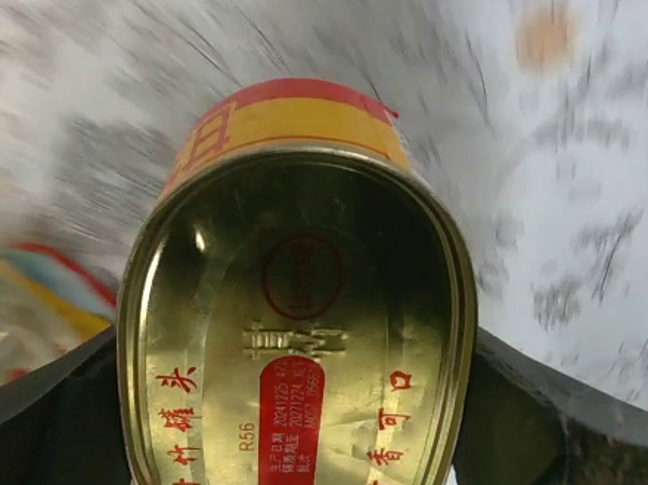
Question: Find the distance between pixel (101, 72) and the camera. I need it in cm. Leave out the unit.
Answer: 22.7

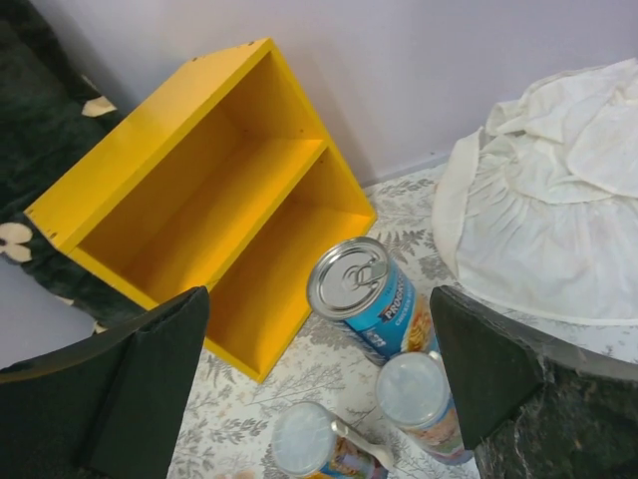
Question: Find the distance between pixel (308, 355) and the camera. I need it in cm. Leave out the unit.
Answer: 58.9

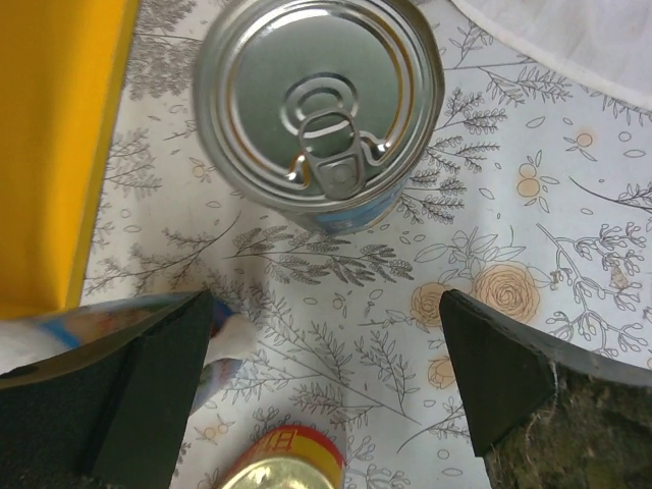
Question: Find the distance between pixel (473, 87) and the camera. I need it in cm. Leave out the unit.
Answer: 23.6

